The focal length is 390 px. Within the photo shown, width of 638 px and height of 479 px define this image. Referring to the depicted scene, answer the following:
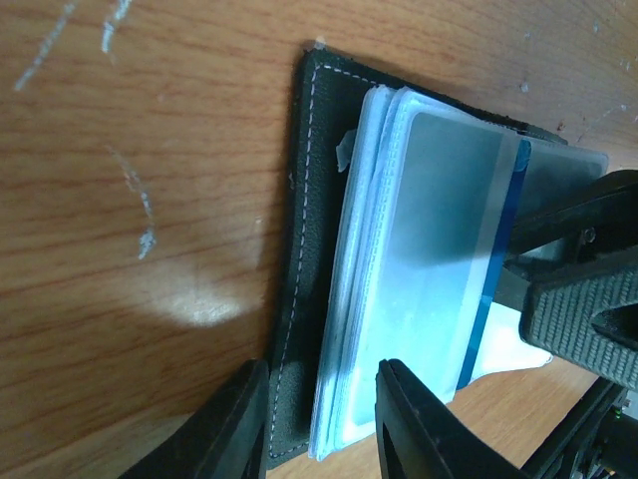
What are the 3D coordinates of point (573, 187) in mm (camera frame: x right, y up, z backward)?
(98, 20, -147)

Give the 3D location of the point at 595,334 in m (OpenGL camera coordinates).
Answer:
(0.066, -0.022, -0.091)

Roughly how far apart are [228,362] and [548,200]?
0.123 m

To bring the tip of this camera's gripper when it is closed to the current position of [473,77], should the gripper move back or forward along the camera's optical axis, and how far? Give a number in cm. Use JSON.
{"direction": "forward", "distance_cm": 3.0}

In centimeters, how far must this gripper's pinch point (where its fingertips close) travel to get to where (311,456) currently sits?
2.4

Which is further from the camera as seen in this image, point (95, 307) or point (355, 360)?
point (355, 360)

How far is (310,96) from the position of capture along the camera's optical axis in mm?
82

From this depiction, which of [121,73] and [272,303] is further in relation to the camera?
[272,303]

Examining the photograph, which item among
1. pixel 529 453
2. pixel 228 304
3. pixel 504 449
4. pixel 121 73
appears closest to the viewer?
pixel 121 73

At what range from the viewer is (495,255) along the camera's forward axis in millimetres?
126

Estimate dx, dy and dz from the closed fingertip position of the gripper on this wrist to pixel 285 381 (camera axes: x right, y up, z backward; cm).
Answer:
(-0.9, -0.1, -0.3)

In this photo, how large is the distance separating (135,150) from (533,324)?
95 millimetres

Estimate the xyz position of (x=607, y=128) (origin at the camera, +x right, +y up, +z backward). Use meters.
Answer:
(0.169, 0.065, -0.223)

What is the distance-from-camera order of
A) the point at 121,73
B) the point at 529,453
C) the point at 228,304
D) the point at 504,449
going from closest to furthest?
the point at 121,73 < the point at 228,304 < the point at 504,449 < the point at 529,453

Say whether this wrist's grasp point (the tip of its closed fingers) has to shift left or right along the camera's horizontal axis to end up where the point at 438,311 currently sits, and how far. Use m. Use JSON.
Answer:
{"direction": "right", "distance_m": 0.035}

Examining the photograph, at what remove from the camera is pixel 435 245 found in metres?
0.106

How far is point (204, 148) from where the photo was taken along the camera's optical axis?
7.4 cm

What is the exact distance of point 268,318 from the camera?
95 millimetres

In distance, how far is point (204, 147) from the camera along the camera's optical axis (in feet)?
0.243

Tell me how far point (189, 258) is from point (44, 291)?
0.97 inches

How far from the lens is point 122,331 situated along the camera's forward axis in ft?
0.238

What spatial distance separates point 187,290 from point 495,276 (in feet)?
0.324

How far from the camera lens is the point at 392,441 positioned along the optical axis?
0.080 metres

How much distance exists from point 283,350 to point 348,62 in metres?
0.069

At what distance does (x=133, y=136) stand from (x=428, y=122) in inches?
2.52

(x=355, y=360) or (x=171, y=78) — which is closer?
(x=171, y=78)

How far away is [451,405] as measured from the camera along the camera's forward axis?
0.178m
